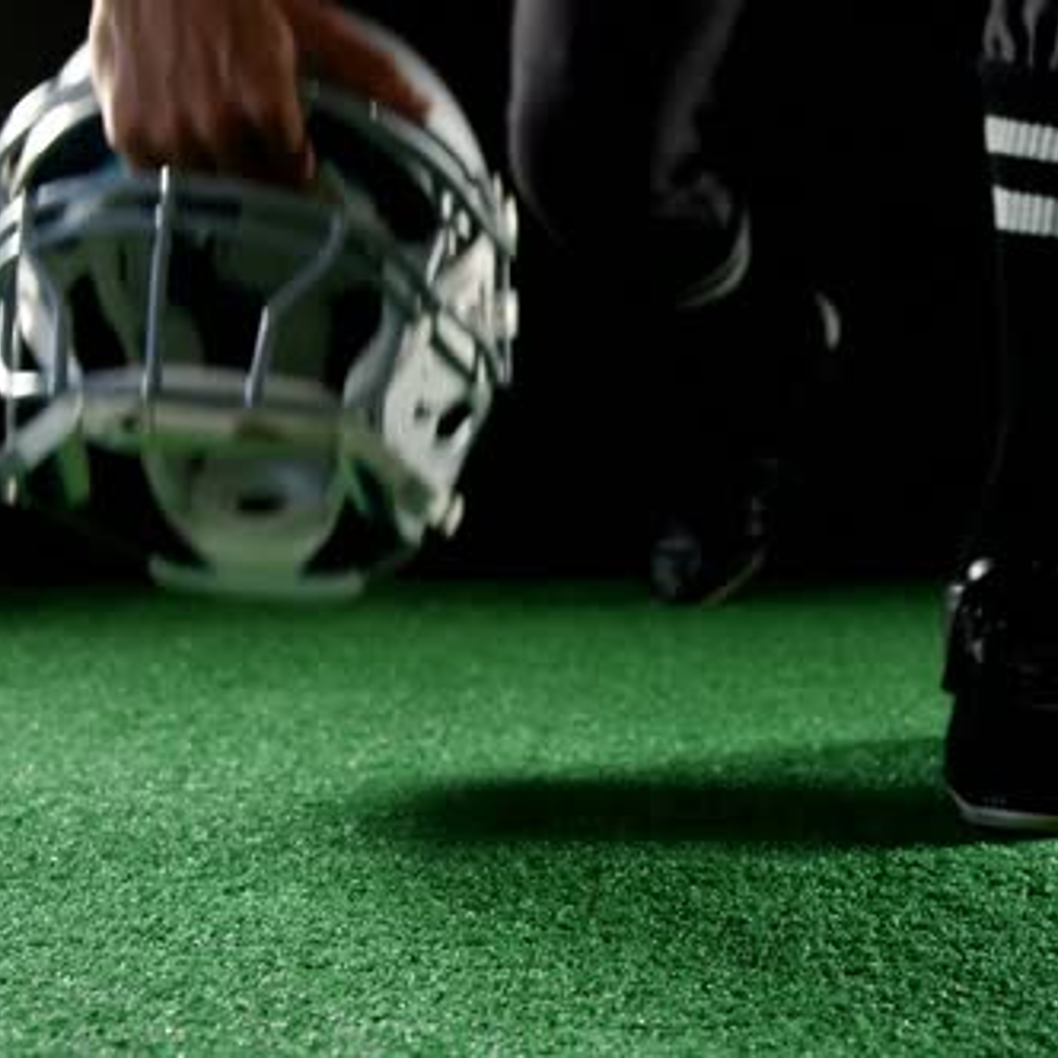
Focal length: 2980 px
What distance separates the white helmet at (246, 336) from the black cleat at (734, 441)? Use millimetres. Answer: Around 872 millimetres.
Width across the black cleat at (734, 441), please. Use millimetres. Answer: Around 85 millimetres.
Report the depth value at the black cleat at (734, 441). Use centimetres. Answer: Around 208.5 centimetres.
